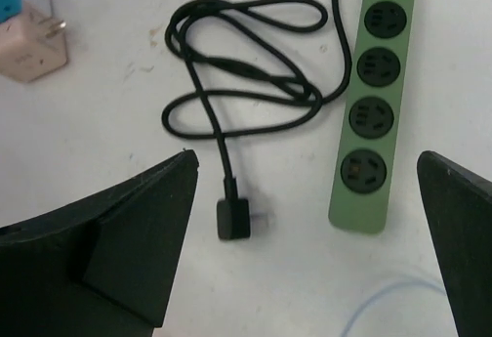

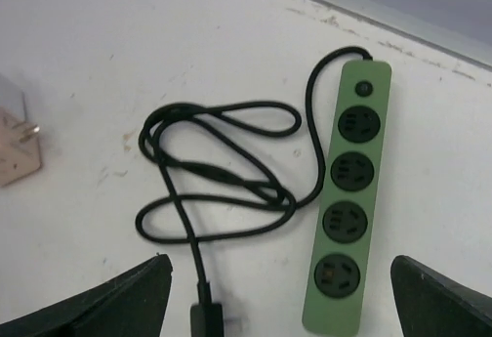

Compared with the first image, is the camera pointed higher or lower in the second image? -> higher
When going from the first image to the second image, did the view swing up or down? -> up
